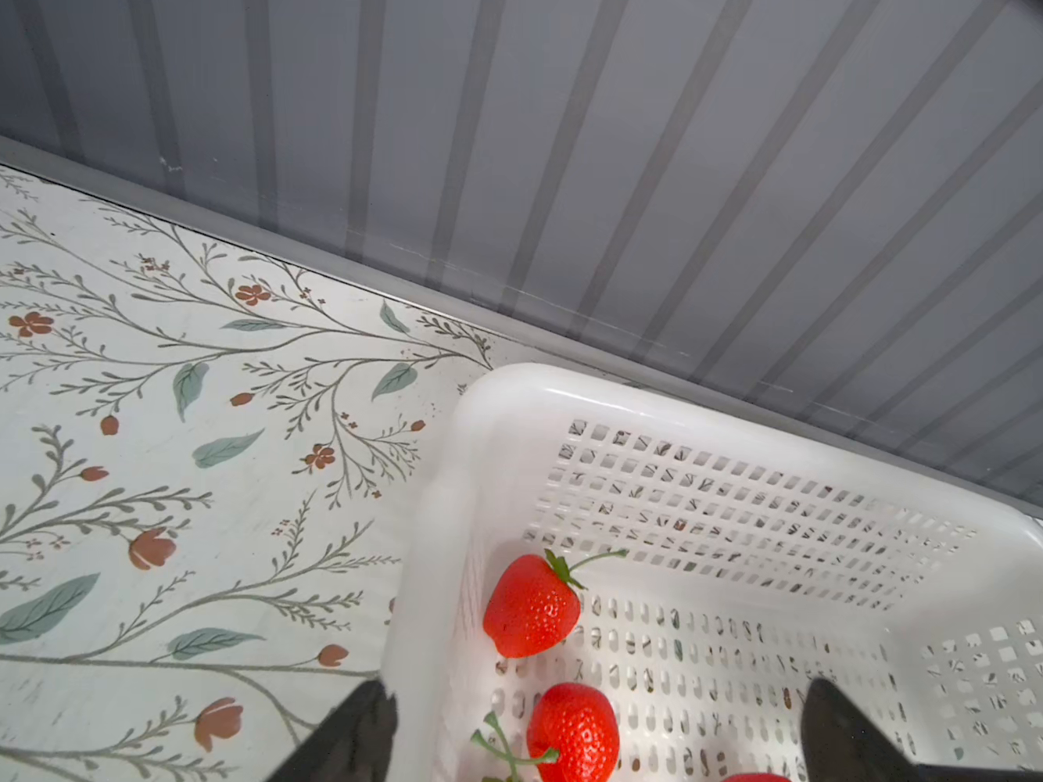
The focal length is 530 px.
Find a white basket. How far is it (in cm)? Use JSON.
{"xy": [809, 561], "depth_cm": 29.6}
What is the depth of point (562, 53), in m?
0.280
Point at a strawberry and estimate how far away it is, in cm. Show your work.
Pixel: (575, 725)
Opposite edges: (529, 727), (618, 754)
Size in pixels = sqrt((618 - 529)**2 + (754 - 727)**2) = 93 px
Real size ~ 3.7 cm
Distance = focal length * real size / size in pixels = 530 * 3.7 / 93 = 21.1 cm
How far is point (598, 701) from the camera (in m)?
0.218
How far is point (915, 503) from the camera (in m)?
0.266
